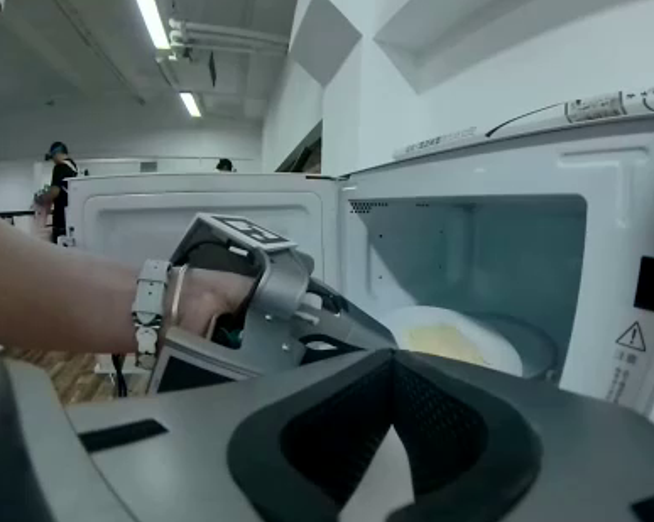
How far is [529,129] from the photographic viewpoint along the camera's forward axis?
9.4cm

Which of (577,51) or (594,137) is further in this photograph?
(577,51)

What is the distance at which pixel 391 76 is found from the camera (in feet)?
2.03

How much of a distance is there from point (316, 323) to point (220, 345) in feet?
0.23

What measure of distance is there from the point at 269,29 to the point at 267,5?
1.289ft

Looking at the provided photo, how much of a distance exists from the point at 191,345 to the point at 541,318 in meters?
0.43

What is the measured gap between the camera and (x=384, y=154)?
66.0cm

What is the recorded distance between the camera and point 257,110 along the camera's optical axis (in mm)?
4684

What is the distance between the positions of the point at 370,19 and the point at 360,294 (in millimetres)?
785

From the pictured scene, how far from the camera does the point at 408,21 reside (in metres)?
0.47

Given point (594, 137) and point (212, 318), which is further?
point (212, 318)

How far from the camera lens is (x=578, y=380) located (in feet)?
0.27

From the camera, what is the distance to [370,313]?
377 mm

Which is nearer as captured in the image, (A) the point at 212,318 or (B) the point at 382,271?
(A) the point at 212,318

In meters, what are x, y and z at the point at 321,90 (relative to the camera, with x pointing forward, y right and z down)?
(1.206, -0.070, -0.894)

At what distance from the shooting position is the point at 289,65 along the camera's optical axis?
2.24 metres

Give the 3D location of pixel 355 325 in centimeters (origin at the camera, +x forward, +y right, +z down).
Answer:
(20.2, 2.1, 5.1)
